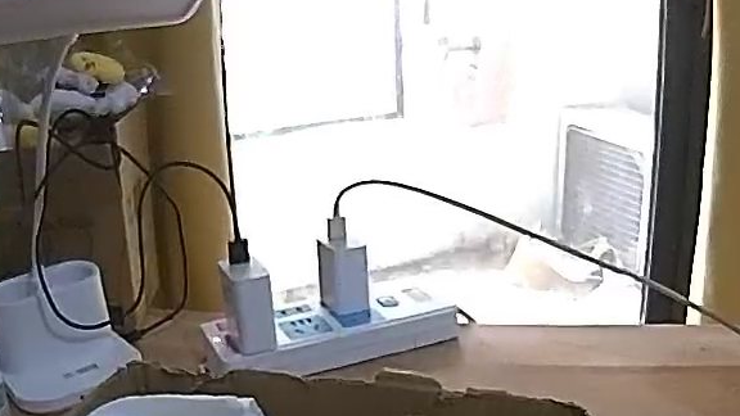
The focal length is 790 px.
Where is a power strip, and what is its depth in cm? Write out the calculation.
Location: (409, 317)
Endpoints: (208, 354), (453, 305)
Span in pixels = sqrt((453 - 208)**2 + (354 - 305)**2) = 250 px
Actual span ~ 19.0 cm
Distance from the camera = focal length * actual span / span in pixels = 790 * 19.0 / 250 = 60.0 cm
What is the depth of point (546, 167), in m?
2.002
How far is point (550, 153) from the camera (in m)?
1.976
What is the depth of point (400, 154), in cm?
212.0
